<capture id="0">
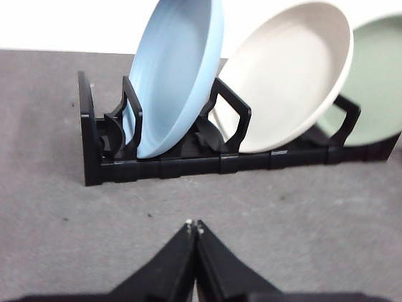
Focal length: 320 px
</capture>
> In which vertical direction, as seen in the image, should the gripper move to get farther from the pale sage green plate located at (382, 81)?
down
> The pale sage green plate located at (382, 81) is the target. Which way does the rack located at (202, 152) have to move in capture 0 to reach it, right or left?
right
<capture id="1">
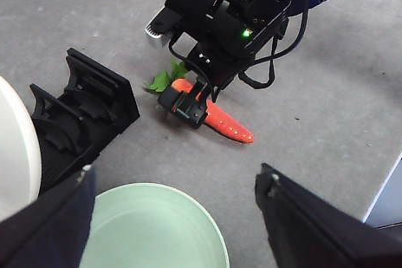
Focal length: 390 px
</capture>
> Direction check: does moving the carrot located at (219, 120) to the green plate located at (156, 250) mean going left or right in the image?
left
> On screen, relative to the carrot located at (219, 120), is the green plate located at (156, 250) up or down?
down
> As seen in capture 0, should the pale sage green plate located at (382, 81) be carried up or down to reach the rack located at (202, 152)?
down
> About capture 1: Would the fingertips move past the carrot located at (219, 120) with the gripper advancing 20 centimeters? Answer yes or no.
no
